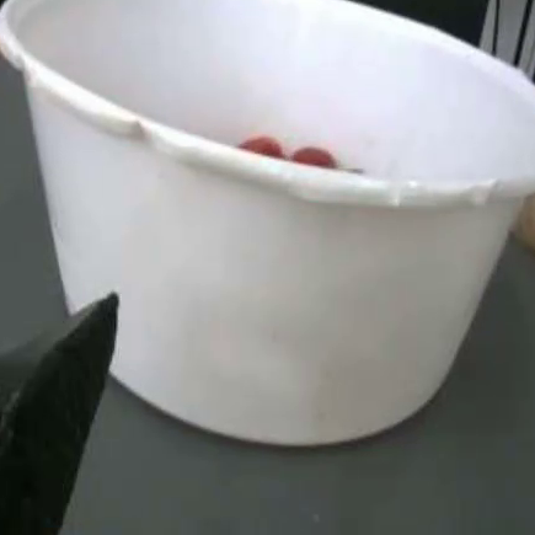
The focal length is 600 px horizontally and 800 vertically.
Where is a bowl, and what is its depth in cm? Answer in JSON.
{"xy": [276, 220], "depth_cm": 17.2}
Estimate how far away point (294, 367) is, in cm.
20.6
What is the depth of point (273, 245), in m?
0.18
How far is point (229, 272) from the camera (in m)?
0.18
